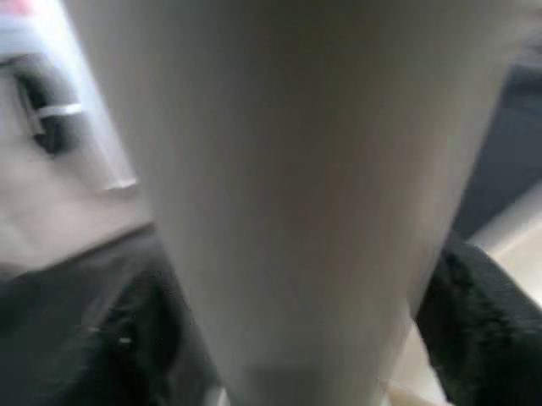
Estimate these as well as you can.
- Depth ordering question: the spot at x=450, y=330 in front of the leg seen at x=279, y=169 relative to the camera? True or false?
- False.
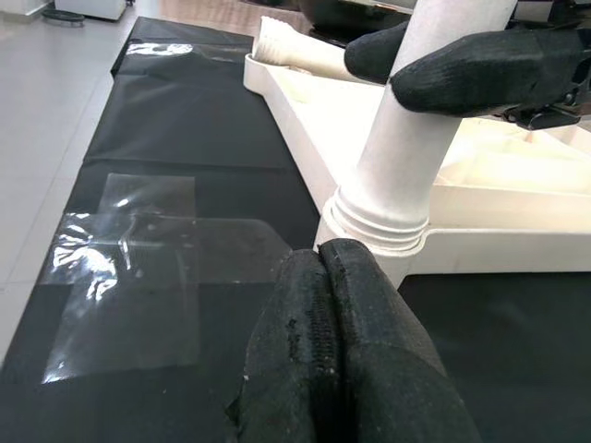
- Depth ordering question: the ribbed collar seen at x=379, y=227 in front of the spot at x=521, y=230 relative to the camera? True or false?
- True.
